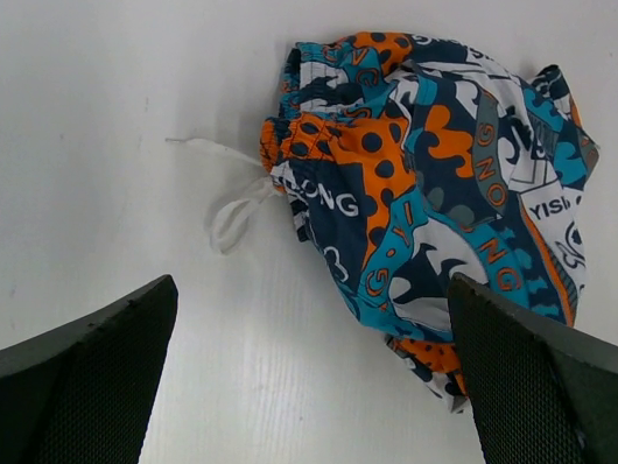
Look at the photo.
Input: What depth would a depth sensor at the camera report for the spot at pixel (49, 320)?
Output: Approximately 0.275 m.
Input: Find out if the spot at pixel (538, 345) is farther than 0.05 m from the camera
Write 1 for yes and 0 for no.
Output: 1
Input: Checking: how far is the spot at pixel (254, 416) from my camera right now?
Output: Approximately 0.335 m.
